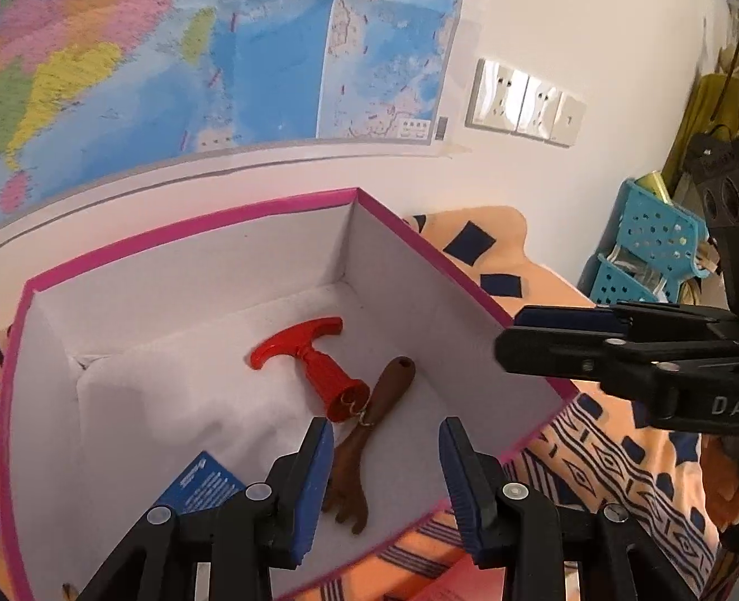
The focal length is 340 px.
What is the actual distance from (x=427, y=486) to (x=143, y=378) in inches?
9.32

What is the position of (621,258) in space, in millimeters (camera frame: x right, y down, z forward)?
(638, -128, 704)

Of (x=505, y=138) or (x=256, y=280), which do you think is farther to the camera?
(x=505, y=138)

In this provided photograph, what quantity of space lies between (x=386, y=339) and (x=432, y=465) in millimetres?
119

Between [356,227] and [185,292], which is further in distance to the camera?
[356,227]

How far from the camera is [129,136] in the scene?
194mm

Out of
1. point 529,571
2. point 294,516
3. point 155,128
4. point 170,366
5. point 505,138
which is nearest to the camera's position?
point 529,571

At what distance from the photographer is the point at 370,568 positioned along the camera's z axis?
16.2 cm

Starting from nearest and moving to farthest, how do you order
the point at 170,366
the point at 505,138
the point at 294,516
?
the point at 294,516 → the point at 170,366 → the point at 505,138

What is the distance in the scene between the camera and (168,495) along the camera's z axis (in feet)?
0.493

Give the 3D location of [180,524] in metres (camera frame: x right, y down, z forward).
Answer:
(-0.047, 0.052, 0.061)

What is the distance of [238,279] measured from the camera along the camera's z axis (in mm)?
282

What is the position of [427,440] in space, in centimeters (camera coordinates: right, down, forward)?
(4.2, 10.1, 23.3)

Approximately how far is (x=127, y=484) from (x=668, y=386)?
0.293 meters

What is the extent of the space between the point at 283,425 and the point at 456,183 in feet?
1.093

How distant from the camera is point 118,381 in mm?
225

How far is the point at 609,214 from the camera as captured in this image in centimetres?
67.4

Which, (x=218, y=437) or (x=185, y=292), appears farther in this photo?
(x=185, y=292)

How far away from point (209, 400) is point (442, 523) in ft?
0.623

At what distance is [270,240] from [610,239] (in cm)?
85.5

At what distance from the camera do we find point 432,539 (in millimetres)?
179

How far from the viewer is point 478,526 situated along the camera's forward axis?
6.3cm

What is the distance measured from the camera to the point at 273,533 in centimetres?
6.2
